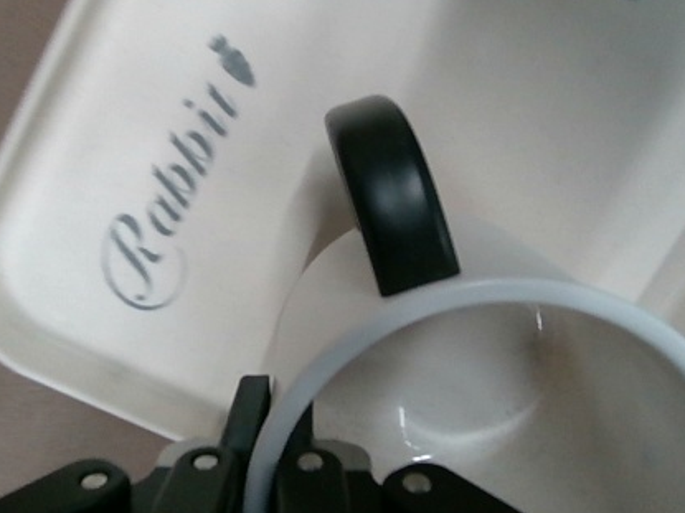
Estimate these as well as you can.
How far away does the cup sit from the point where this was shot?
20.1 cm
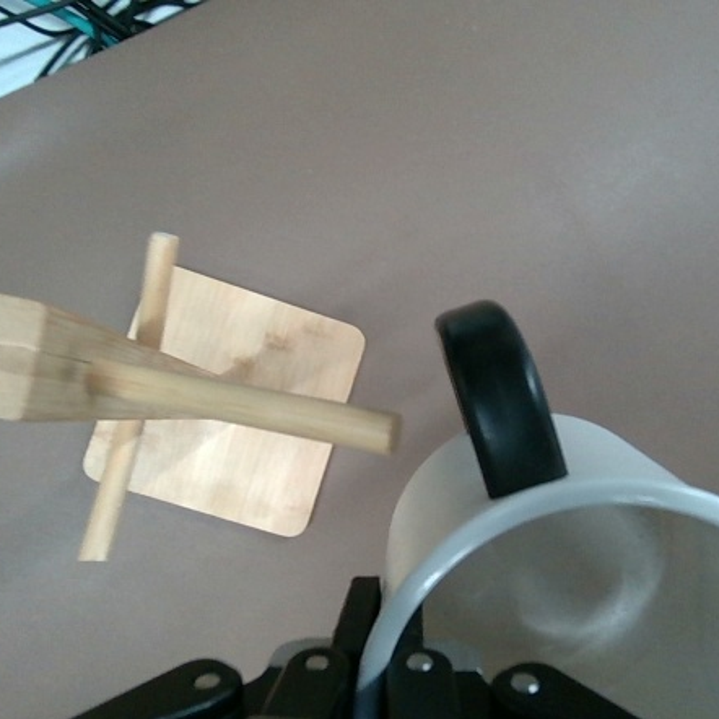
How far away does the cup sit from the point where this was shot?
20.1 cm
